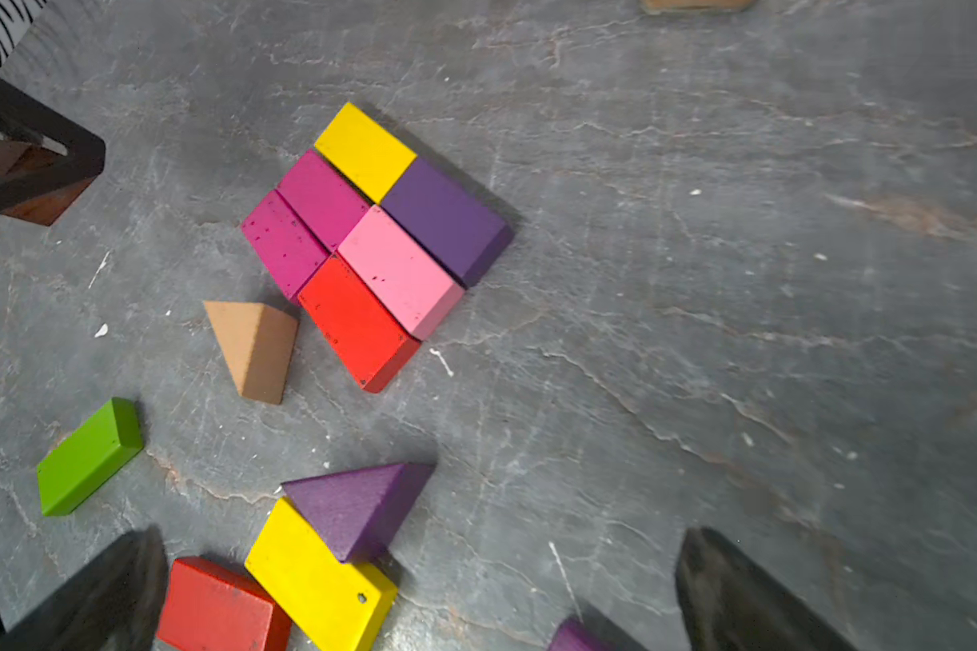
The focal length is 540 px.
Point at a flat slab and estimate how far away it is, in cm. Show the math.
Location: (376, 247)
Edge pixels: (353, 228), (443, 318)
Apparent size = √((443 − 353)² + (318 − 228)²) = 127 px
Physical size ≈ 6.2 cm
Depth = focal length × physical size ÷ apparent size = 540 × 6.2 ÷ 127 = 26.4 cm
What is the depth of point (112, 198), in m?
0.38
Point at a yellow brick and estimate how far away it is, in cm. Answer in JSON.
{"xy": [322, 584], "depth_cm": 21.0}
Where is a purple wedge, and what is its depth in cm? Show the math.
Location: (359, 509)
Edge pixels: (356, 470), (371, 561)
Apparent size = √((371 − 356)² + (561 − 470)²) = 92 px
Physical size ≈ 3.6 cm
Depth = focal length × physical size ÷ apparent size = 540 × 3.6 ÷ 92 = 21.1 cm
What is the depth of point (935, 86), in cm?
19.3
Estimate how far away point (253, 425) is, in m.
0.27
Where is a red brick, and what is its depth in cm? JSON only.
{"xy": [222, 621], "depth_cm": 22.3}
